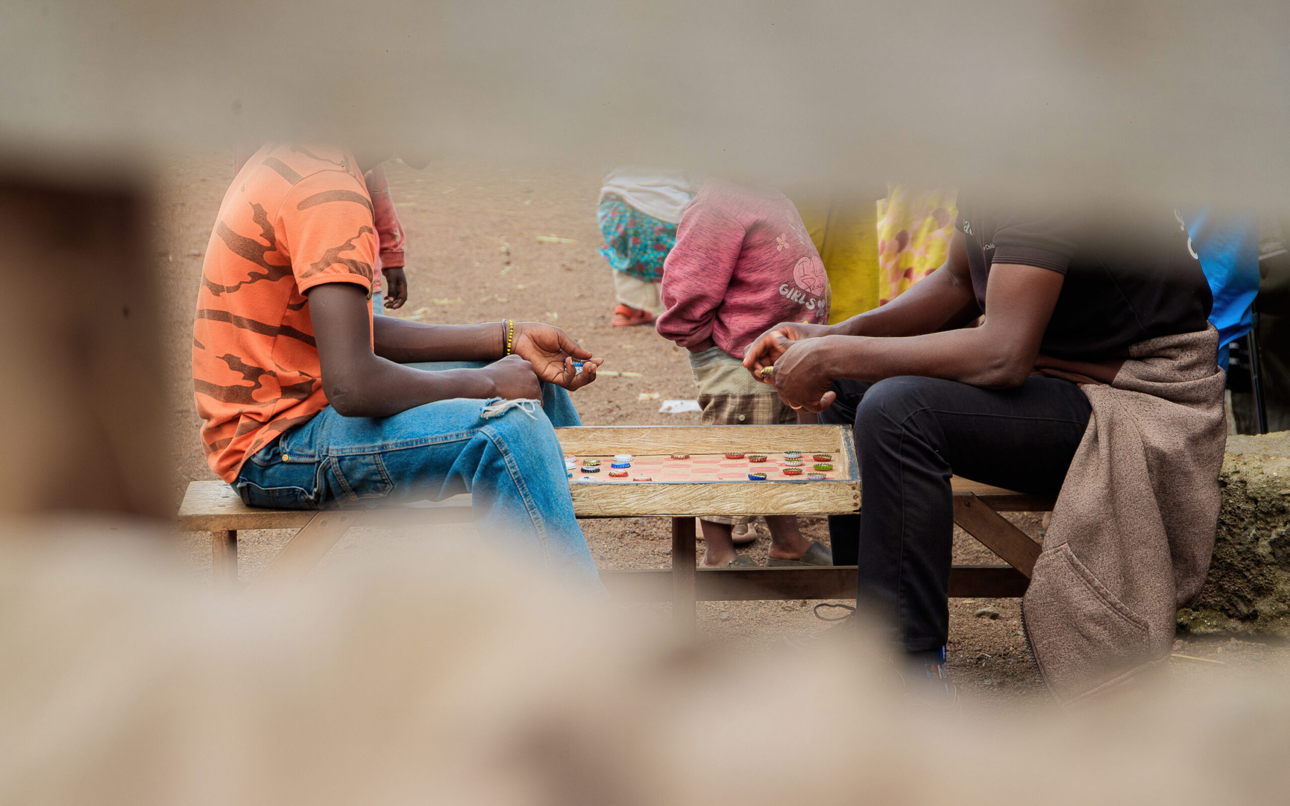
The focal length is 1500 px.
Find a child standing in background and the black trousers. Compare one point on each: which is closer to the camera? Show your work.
Child standing in background: pixel (729, 311), depth ≈ 346.7 cm
Black trousers: pixel (922, 472), depth ≈ 247.3 cm
Compare the depths: 247.3 < 346.7
Closer: black trousers
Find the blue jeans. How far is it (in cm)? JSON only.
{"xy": [438, 470], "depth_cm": 255.4}
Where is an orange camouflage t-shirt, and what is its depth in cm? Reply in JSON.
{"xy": [267, 298], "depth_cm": 253.0}
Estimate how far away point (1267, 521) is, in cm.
290.4
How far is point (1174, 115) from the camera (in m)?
1.017
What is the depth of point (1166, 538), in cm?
242.6
